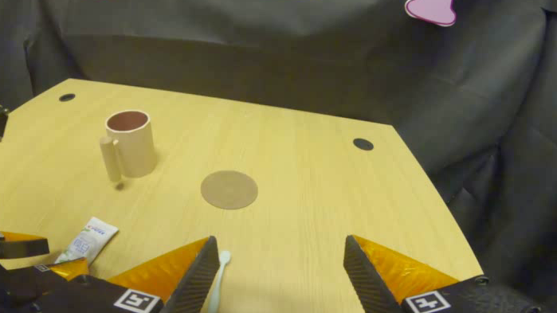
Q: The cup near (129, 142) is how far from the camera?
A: Estimated at 34.2 cm.
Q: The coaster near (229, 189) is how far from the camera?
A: Estimated at 40.8 cm.
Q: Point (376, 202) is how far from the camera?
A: Estimated at 42.2 cm.
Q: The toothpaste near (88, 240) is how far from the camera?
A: Estimated at 25.7 cm.
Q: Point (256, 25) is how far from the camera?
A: Estimated at 54.4 cm.
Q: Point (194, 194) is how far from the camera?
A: Estimated at 38.3 cm.
